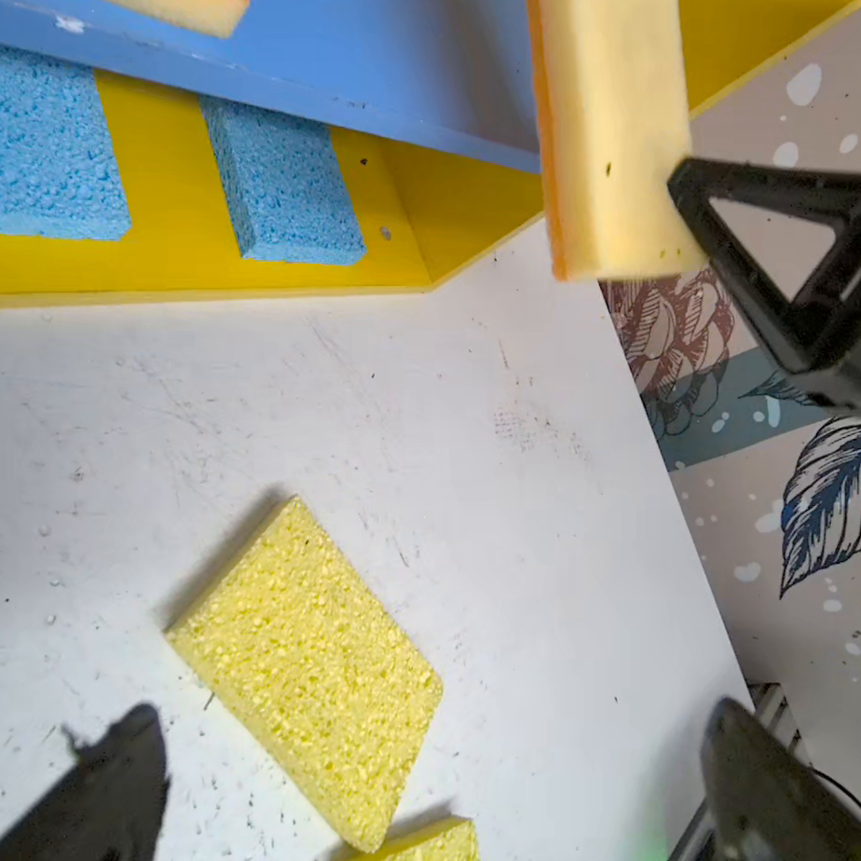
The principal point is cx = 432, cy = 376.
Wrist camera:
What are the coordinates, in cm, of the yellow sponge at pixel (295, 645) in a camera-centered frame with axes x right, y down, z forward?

(-5.7, 10.9, 26.6)

